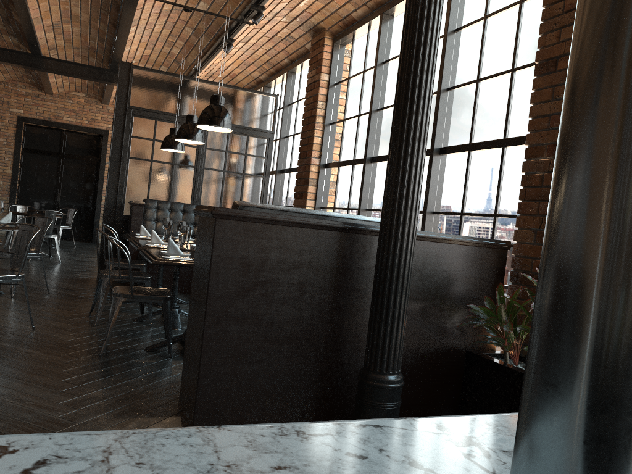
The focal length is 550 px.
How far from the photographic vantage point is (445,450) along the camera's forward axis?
1.93 ft

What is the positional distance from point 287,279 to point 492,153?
2089mm

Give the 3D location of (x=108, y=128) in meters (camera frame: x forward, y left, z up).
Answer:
(13.70, 5.20, 2.71)

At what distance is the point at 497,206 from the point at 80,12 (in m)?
6.64

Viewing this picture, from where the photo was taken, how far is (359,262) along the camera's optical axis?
3.13 m

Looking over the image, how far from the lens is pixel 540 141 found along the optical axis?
3445 mm

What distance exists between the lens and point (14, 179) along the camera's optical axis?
42.5 ft

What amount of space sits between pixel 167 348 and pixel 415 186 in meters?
2.56

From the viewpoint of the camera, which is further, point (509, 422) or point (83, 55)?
point (83, 55)

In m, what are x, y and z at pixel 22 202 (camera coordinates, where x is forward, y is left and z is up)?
(13.41, 7.19, 0.84)

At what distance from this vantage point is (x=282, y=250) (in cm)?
294

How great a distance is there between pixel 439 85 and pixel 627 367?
477cm

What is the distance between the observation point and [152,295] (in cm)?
409

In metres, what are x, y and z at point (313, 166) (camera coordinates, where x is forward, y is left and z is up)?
(6.97, 0.03, 0.90)

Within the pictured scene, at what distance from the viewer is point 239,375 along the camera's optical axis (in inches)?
114

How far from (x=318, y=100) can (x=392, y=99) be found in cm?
156

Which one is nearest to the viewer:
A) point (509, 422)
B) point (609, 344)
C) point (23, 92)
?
point (609, 344)

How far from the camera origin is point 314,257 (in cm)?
302

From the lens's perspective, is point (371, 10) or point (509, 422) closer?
point (509, 422)

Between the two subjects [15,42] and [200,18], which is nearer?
[200,18]

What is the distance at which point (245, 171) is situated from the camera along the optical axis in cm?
851

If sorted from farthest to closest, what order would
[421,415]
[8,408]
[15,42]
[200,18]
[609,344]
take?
[15,42], [200,18], [421,415], [8,408], [609,344]

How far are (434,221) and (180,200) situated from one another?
4587 mm
